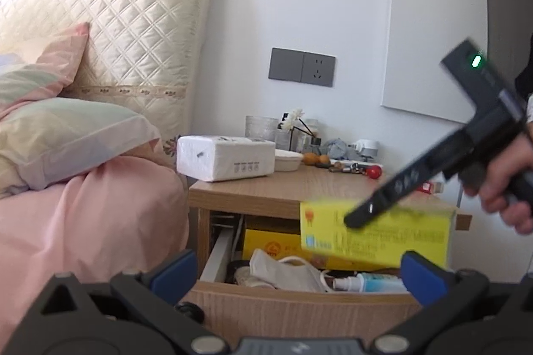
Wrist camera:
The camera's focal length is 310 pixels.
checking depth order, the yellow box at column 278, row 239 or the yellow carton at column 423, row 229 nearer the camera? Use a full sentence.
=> Looking at the yellow box at column 278, row 239 and the yellow carton at column 423, row 229, what sits nearer the lens is the yellow carton.
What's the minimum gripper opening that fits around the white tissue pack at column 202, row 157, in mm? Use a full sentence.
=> The true width of the white tissue pack at column 202, row 157 is 59mm.
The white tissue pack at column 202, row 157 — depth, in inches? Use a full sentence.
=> The camera is separated from the white tissue pack at column 202, row 157 by 16.3in.
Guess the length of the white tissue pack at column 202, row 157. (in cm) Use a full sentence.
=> The actual length of the white tissue pack at column 202, row 157 is close to 15.6cm.
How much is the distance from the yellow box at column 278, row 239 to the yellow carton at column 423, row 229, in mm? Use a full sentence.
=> The yellow carton at column 423, row 229 lies at a distance from the yellow box at column 278, row 239 of about 224mm.
